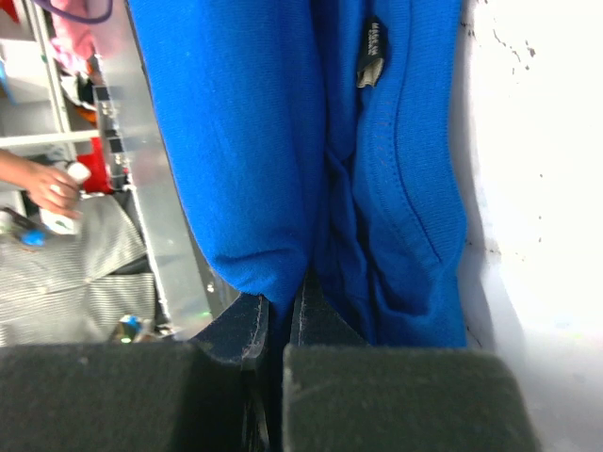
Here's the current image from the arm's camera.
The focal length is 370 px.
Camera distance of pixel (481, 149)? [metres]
0.092 m.
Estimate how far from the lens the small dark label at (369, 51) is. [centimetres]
I'd say 10.1 cm.
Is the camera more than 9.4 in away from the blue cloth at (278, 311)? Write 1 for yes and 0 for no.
0
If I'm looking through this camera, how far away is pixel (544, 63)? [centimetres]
The camera is 7.6 cm from pixel (544, 63).
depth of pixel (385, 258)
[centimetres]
The depth is 11.1 cm.
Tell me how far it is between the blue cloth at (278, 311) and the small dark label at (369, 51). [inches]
Approximately 3.0 in.
